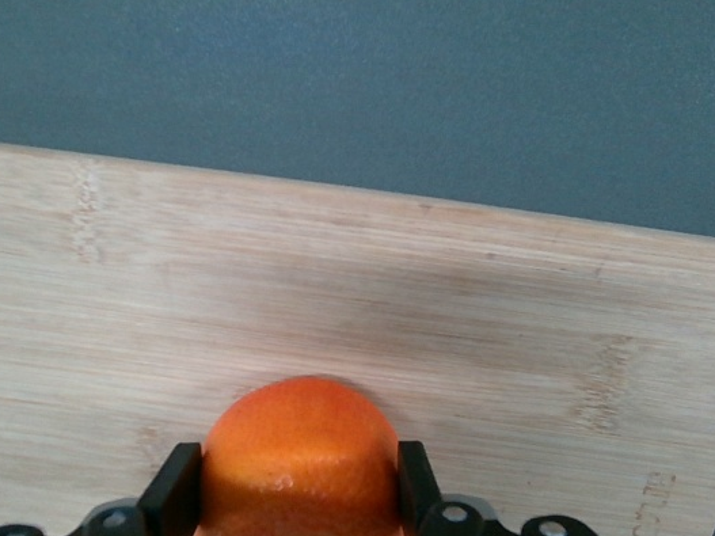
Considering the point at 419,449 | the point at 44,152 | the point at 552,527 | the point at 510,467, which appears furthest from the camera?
the point at 510,467

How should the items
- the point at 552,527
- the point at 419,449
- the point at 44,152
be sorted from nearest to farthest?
the point at 552,527, the point at 419,449, the point at 44,152

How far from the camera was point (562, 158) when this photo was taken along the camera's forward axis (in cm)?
18.1

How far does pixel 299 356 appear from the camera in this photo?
0.182m

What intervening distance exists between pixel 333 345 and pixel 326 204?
48mm

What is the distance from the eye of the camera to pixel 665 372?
183 mm

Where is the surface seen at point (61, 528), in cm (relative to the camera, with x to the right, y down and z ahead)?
(-11.9, 10.5, 20.0)

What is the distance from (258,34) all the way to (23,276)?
0.376ft

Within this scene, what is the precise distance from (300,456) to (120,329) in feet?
0.278

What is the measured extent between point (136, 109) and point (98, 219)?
3.9 cm

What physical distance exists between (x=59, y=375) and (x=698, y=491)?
0.238 m

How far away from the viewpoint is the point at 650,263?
175 mm

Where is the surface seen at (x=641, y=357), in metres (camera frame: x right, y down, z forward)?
(0.097, 0.031, 0.182)

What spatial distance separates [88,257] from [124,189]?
0.089 ft

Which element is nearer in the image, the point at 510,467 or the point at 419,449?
the point at 419,449

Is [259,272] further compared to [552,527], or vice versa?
[259,272]

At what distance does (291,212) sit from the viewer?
6.76 inches

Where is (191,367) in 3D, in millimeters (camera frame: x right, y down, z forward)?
(-59, 35, 183)

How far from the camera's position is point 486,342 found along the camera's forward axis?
18.0cm

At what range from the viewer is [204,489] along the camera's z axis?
0.145 m

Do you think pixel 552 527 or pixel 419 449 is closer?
pixel 552 527

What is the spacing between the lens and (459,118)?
0.584ft

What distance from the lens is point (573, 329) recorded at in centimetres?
17.9
